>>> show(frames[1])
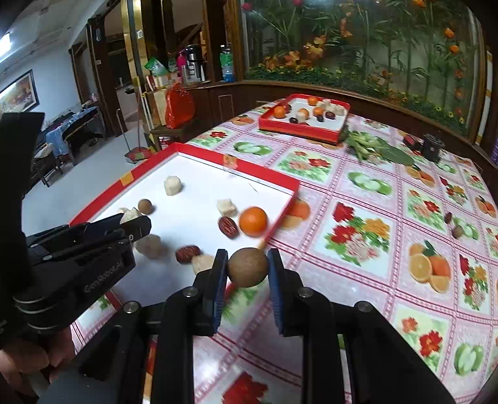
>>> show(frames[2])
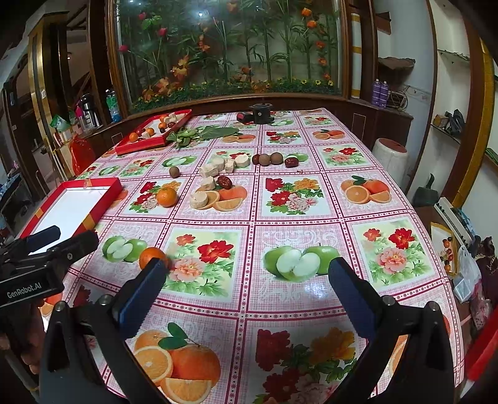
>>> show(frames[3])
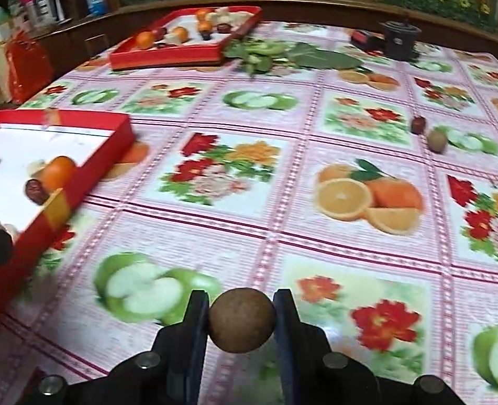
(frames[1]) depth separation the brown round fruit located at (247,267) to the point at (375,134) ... 35.1 cm
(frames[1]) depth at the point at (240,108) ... 142.5 cm
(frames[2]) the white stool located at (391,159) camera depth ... 93.2 cm
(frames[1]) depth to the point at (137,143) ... 243.0 cm
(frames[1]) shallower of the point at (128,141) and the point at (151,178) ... the point at (151,178)
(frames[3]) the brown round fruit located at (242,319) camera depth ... 9.8 cm
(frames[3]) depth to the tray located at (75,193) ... 23.3 cm
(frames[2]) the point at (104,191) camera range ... 34.5 cm
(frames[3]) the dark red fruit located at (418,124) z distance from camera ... 29.5 cm
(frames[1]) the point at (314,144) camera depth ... 40.4 cm
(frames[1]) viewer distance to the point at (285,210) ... 23.8 cm
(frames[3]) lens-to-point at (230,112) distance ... 33.2 cm
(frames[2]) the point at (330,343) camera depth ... 12.5 cm
